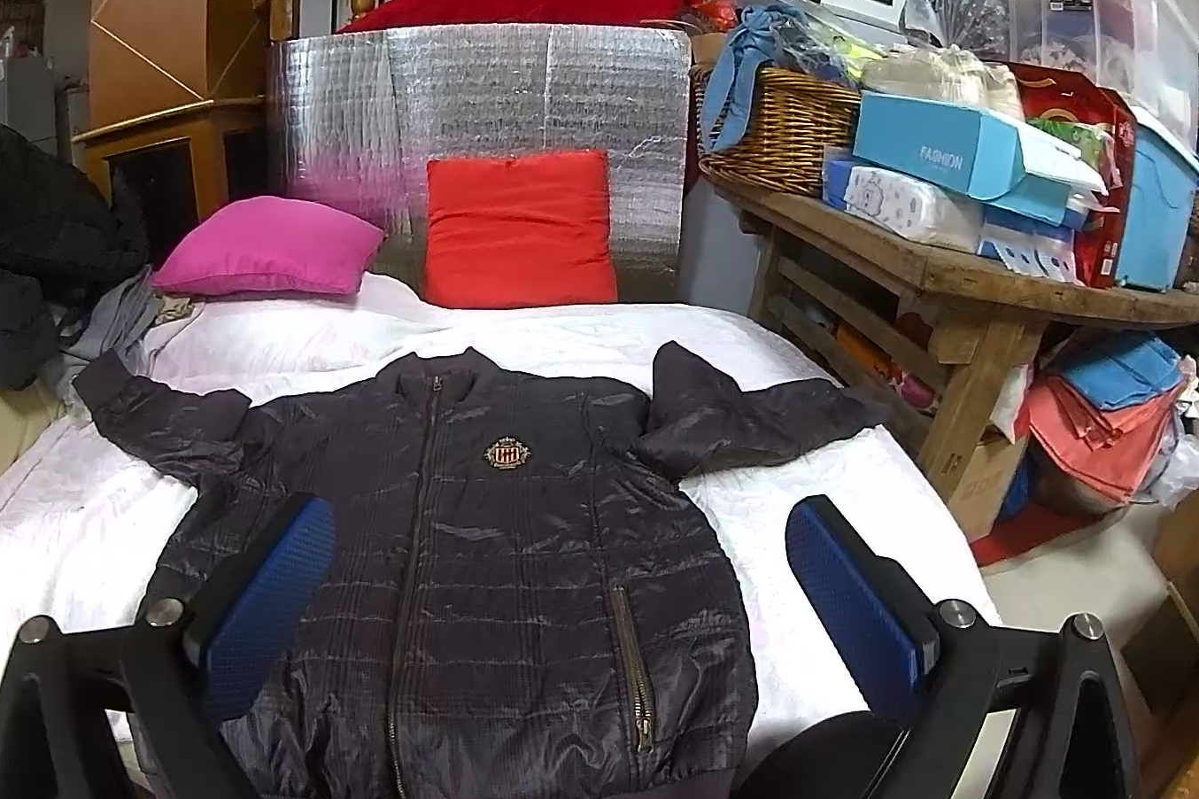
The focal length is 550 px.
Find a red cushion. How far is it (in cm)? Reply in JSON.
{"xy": [519, 232], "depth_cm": 111.7}
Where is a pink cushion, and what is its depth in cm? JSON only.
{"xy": [259, 244], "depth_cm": 81.7}
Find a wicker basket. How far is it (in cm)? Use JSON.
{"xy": [804, 116], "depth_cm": 78.0}
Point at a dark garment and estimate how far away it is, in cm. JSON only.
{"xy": [519, 643], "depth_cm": 34.4}
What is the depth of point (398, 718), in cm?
27.8
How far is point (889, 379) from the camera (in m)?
0.927
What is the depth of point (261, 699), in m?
0.277
